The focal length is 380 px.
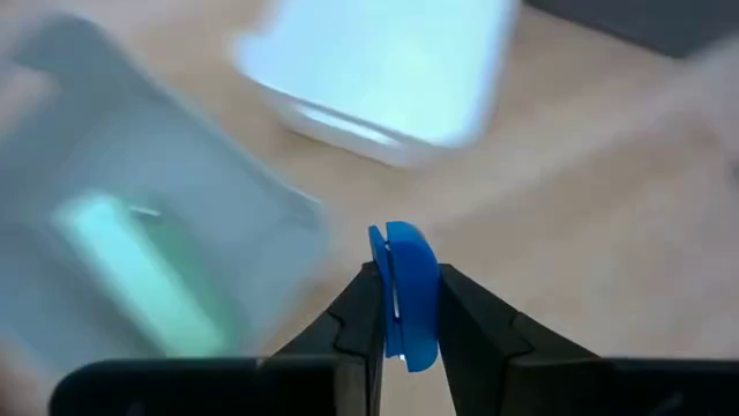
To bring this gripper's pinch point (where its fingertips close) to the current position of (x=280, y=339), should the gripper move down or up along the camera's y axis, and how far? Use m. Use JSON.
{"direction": "down", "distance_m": 0.069}

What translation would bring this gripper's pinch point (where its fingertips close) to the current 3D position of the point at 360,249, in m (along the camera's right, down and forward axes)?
(-0.019, 0.008, 0.164)

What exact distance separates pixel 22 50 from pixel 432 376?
0.38 metres

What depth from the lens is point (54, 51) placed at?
0.862 feet

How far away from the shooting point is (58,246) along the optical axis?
9.94 inches

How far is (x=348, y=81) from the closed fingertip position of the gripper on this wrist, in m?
0.14

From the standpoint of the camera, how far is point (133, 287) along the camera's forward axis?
207 mm

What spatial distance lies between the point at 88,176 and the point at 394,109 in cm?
22.2

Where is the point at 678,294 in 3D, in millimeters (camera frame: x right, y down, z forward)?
(241, 65, 292)

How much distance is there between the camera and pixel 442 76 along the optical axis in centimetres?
21.4

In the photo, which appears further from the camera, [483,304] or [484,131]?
[484,131]

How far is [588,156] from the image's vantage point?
0.30 m

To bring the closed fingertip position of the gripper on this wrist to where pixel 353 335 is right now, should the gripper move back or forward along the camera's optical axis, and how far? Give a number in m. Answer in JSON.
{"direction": "back", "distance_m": 0.045}

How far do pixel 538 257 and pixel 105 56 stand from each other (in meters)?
0.36

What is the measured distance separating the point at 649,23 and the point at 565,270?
0.21 m

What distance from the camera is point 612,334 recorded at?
0.923 ft

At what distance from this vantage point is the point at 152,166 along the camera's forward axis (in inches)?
10.53

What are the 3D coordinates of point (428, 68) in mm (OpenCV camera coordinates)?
(33, -83, 216)

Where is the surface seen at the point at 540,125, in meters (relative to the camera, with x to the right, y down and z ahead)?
(0.137, -0.070, 0.303)

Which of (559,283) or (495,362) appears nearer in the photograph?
(495,362)

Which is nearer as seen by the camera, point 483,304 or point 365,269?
point 483,304

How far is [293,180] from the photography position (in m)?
0.28

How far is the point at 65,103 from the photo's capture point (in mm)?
249

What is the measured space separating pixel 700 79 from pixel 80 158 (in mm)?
505

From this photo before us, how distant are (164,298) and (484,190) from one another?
229 millimetres

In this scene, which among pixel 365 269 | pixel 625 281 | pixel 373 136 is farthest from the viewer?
pixel 625 281

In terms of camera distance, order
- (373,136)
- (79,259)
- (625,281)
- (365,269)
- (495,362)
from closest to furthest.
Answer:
1. (495,362)
2. (365,269)
3. (373,136)
4. (79,259)
5. (625,281)
